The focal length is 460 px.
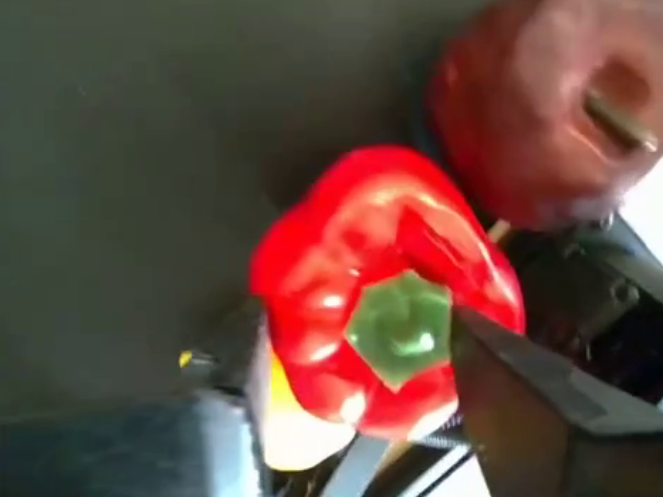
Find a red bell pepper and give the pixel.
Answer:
(379, 290)

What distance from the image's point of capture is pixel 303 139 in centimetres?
17.2

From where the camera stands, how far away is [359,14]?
0.156 meters

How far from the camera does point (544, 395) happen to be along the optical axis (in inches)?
2.44

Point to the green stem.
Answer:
(396, 331)

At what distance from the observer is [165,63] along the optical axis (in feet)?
0.523

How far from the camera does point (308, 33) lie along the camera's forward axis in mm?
157

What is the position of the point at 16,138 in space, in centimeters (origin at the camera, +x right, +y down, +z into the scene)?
(-11.1, -3.9, 16.7)

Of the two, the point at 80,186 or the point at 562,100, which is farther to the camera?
the point at 80,186

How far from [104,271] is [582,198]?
0.175 m

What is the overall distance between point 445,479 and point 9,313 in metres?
0.221

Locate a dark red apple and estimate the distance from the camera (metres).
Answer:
[571,114], 0.114 metres

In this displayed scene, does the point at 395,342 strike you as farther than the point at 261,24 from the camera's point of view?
No

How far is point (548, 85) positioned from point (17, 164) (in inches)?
7.00

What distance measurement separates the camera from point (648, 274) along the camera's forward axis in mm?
154

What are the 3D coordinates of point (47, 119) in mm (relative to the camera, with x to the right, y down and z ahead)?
(-99, -45, 165)

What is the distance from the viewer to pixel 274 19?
0.155 meters

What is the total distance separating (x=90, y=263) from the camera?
0.188 meters

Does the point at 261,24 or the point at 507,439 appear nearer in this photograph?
the point at 507,439
